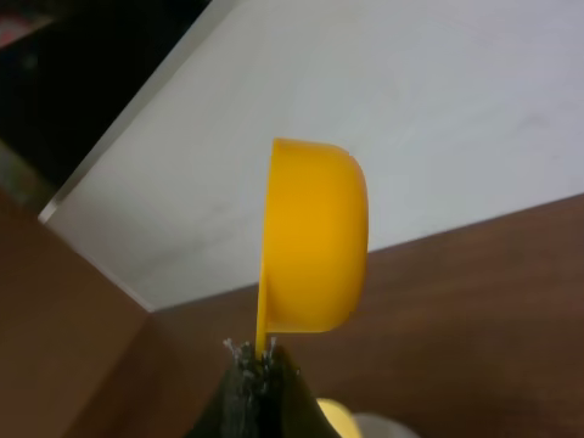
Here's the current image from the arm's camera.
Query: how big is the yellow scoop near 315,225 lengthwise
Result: 2.0 inches
